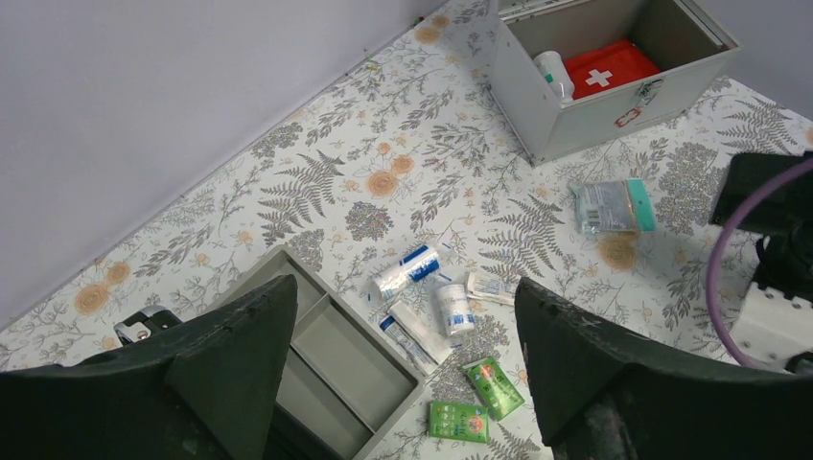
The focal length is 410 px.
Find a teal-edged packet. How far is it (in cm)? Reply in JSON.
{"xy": [612, 204], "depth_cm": 52.5}
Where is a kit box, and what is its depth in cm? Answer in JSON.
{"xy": [575, 125], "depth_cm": 50.5}
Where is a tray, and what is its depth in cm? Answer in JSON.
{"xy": [345, 354], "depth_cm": 46.7}
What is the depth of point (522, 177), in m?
0.561
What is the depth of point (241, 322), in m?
0.101
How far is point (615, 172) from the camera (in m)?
0.562
